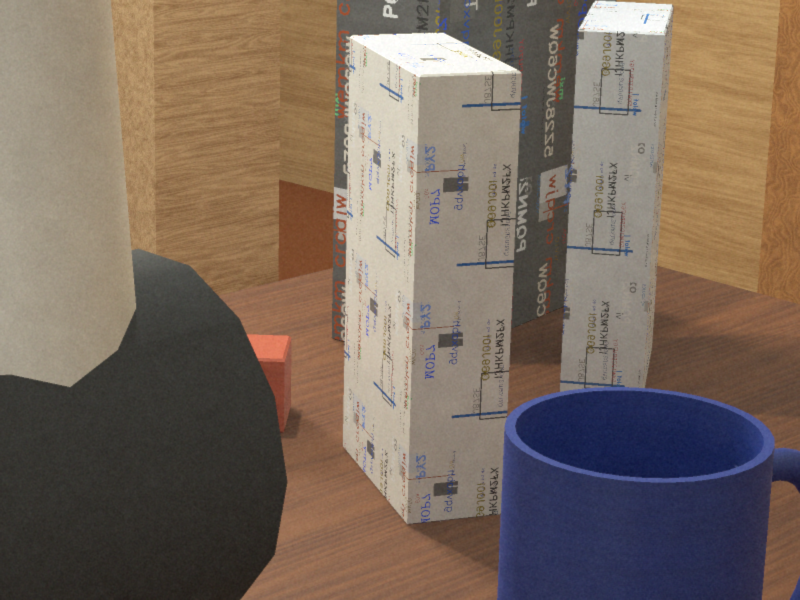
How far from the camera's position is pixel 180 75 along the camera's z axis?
3.408 metres

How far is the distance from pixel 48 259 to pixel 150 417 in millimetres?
42

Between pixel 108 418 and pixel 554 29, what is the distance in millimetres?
590

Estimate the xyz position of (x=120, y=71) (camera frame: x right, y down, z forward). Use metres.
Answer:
(-0.474, -0.388, 3.434)

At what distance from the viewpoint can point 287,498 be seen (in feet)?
2.600

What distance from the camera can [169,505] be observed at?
44.1 cm

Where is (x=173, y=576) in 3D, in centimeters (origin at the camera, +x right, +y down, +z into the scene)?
(-5.0, 6.2, 45.1)

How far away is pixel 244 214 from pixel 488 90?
2.869m

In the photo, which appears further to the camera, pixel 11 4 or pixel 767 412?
pixel 767 412

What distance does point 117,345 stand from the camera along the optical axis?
44.2 centimetres

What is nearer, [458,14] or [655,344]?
[458,14]

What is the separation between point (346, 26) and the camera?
0.937 m

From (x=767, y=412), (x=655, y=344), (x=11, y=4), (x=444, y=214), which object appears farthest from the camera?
(x=655, y=344)

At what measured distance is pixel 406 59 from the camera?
74.8 cm

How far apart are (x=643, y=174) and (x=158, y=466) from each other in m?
0.472

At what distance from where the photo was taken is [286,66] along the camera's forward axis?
518.7cm

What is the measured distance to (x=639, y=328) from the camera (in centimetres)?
89.5

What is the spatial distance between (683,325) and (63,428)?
632 millimetres

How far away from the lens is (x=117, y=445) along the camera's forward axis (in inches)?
17.01

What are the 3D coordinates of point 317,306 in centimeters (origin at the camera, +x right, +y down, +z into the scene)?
(-4.2, 0.3, 103.7)

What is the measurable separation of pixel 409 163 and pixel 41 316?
0.325 metres

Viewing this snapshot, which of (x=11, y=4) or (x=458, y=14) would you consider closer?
(x=11, y=4)

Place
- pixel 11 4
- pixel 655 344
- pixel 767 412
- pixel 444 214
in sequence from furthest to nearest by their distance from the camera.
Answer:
pixel 655 344, pixel 767 412, pixel 444 214, pixel 11 4
